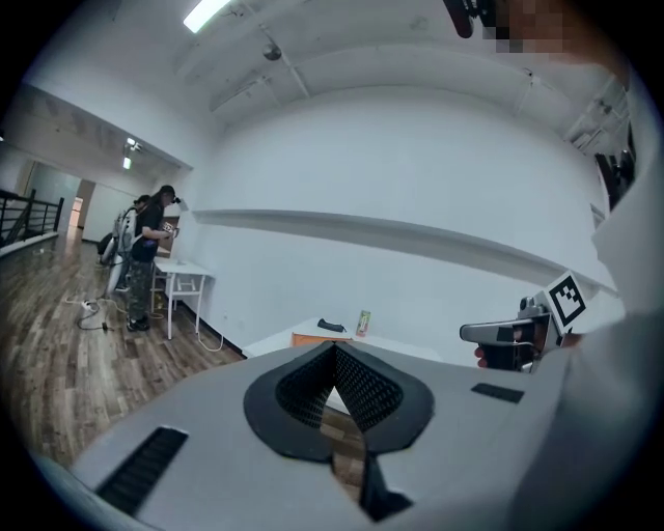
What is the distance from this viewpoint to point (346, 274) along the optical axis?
114.2 cm

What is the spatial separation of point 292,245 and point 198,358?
1416mm

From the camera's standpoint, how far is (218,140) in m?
1.832

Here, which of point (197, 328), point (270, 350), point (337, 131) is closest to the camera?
point (270, 350)

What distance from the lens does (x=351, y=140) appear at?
3.565ft

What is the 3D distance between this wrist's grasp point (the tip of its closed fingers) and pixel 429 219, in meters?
0.998

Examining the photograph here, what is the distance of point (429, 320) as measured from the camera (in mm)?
929

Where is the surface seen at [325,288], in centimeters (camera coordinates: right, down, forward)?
(-6.1, 18.2, 117.9)

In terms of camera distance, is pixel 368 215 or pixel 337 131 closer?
pixel 368 215

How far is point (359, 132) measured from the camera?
1.074m

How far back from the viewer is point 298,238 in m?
1.308

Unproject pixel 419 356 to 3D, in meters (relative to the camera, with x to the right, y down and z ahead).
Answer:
(0.453, 0.480, 0.692)

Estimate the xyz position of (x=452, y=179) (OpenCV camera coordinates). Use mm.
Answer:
(801, -572, 820)

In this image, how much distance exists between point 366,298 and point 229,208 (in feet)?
5.322

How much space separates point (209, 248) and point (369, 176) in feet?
6.763

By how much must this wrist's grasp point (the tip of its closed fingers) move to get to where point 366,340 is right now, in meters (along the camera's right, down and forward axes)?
(0.178, 0.367, 0.697)

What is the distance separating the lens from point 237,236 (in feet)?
5.141

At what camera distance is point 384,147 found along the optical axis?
993 millimetres

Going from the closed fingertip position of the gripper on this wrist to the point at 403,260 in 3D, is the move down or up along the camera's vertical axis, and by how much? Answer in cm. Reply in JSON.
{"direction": "up", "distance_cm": 8.3}

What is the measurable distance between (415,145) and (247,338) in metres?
2.245

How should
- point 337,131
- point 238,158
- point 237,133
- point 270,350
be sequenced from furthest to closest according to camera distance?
1. point 237,133
2. point 238,158
3. point 337,131
4. point 270,350

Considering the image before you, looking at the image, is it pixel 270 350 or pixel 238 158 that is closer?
pixel 270 350

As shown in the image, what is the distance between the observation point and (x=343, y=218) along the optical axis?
3.614ft

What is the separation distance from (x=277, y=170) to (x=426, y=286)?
1582mm

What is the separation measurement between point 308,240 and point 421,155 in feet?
3.579

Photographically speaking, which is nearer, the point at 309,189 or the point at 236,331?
the point at 309,189

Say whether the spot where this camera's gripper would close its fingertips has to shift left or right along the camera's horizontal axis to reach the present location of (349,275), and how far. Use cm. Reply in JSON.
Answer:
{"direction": "right", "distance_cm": 10.8}
